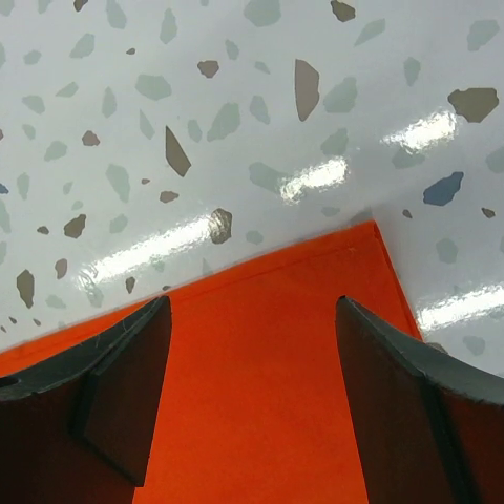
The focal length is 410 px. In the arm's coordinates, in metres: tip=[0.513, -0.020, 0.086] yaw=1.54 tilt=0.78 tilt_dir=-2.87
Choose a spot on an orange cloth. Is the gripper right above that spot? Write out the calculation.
Orange cloth: at (255, 427)
Going straight down, the gripper lands at: (290, 275)
Gap right in the image: about -0.019 m
Gap up in the image: about -0.090 m
Image right, in the arm's axes = (cos(yaw), sin(yaw)) = (cos(1.54), sin(1.54)) = (0.031, 1.000)
Image up, in the arm's axes = (-sin(yaw), cos(yaw)) = (-1.000, 0.031)
Move = gap right * image right + gap up * image up = -0.019 * (0.031, 1.000) + (-0.090) * (-1.000, 0.031) = (0.089, -0.022) m
Goal = tip + move = (0.513, -0.020) + (0.089, -0.022) = (0.602, -0.042) m
Length of the move = sqrt(0.089^2 + (-0.022)^2) = 0.092 m
Lined up (within 0.02 m)? 0.092 >= 0.02, so no
